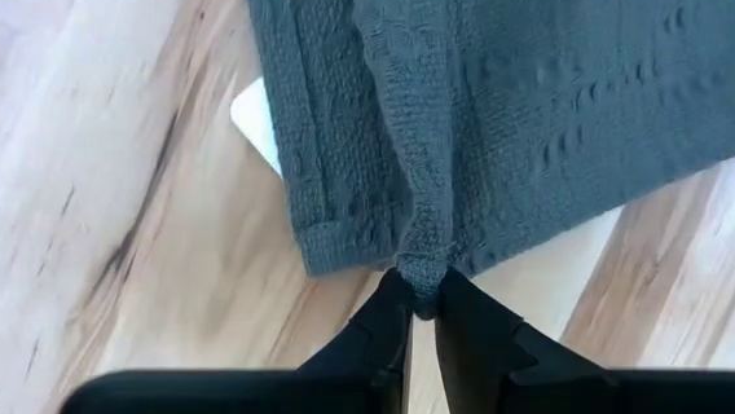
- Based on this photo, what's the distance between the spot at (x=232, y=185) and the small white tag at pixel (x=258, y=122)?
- Around 2.0 cm.
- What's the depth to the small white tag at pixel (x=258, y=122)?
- Around 12.4 cm.
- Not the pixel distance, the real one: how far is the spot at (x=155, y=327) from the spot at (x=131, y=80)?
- Around 7.1 cm.
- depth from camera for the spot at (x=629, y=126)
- Around 12.3 cm.
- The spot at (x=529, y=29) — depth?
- Around 12.0 cm.
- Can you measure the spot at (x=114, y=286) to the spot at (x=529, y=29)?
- Around 14.1 cm.
